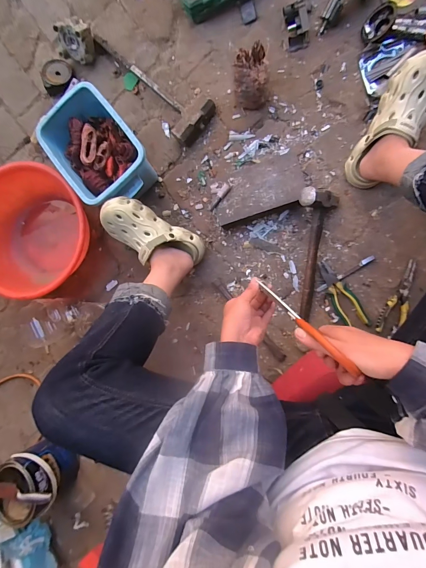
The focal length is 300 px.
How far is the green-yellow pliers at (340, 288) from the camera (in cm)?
73.9
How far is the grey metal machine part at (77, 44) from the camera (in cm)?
84.3
